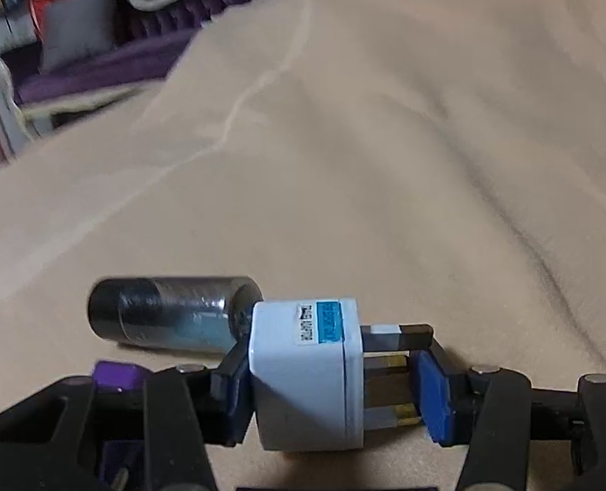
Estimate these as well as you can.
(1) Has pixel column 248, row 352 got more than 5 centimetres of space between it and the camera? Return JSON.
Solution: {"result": true}
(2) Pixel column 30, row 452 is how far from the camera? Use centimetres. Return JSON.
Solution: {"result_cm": 6}
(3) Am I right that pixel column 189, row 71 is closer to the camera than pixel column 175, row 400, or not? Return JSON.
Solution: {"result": false}
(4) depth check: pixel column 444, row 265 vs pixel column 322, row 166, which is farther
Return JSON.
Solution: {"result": "pixel column 322, row 166"}
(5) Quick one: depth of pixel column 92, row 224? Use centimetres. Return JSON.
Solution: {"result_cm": 34}
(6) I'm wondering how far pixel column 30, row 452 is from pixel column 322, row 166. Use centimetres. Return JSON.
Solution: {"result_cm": 26}
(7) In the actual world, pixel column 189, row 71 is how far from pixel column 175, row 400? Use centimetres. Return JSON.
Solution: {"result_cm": 58}
